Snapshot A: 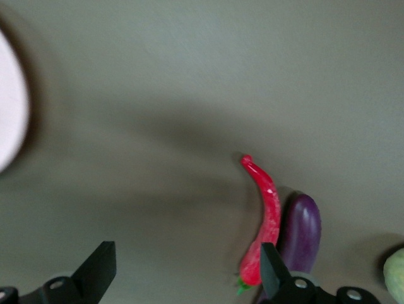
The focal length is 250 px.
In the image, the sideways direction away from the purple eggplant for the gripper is left.
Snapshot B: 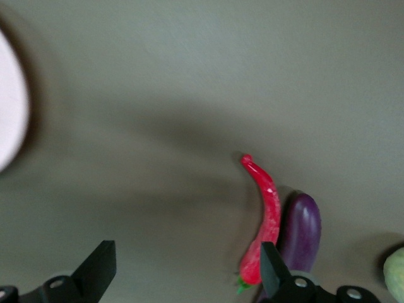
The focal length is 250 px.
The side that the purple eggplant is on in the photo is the right.
